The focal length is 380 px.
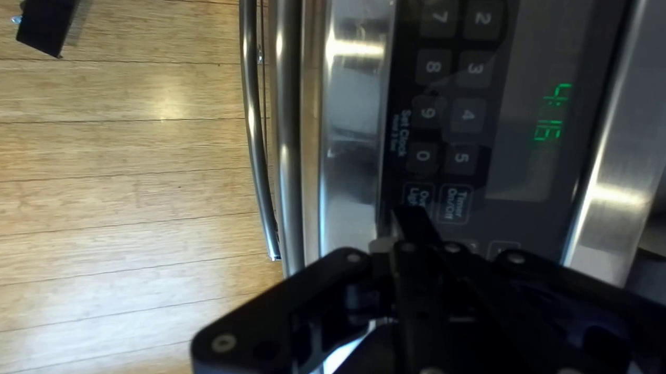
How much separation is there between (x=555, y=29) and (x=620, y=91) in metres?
0.036

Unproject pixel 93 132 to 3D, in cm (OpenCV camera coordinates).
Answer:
(-57.5, -13.2, 92.8)

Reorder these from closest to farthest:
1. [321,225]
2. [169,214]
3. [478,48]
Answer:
[478,48], [321,225], [169,214]

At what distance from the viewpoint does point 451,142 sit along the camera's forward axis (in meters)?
0.167

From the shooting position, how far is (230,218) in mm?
1106

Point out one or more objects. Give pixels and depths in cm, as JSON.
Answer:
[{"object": "panel", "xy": [471, 156], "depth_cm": 16.9}, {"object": "Oven Light button", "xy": [418, 194], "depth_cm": 17.4}, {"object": "green clock display", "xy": [553, 111], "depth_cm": 16.5}]

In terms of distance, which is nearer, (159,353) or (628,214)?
(628,214)

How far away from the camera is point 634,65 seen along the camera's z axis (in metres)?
0.149

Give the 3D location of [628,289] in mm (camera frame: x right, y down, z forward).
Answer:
(147, 51, 191)

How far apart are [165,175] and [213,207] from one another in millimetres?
152

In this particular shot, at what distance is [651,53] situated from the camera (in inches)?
5.80

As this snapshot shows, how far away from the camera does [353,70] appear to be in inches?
6.12

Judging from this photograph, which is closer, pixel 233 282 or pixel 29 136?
pixel 29 136

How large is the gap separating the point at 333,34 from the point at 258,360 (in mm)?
120

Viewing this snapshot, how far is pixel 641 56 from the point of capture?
0.148 m

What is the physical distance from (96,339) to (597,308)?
134.7 centimetres

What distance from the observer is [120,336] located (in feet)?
3.763

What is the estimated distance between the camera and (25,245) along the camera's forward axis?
3.204 ft
